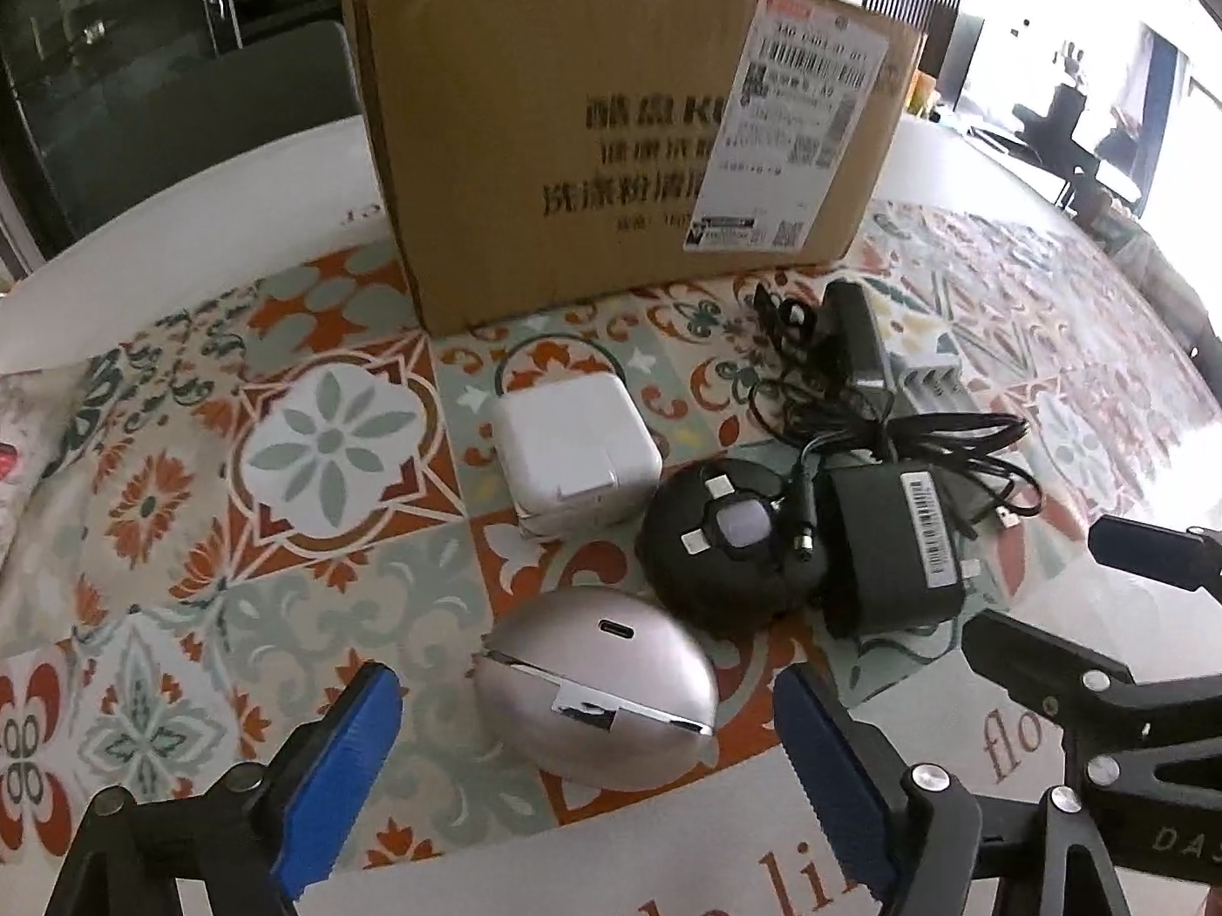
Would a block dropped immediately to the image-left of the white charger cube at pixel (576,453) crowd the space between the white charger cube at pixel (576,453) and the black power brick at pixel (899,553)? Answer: No
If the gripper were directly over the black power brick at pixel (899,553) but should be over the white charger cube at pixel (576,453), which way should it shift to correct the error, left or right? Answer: Left
